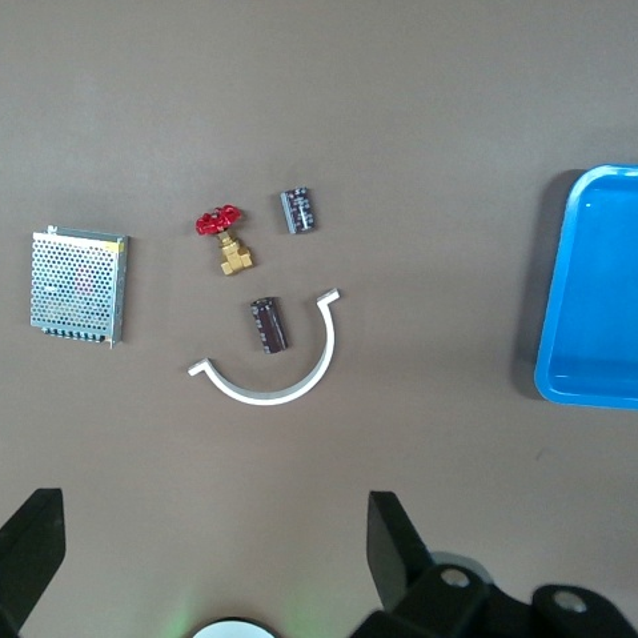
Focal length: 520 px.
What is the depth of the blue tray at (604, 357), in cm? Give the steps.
Actual size ≈ 26.6 cm
Edges: (602, 165), (602, 406)
Apparent size = 406 - 165 = 241 px
Depth = focal length * actual size / apparent size = 520 * 26.6 / 241 = 57.4 cm
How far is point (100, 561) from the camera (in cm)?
70.8
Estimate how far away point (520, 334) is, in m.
0.60
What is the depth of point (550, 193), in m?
0.57
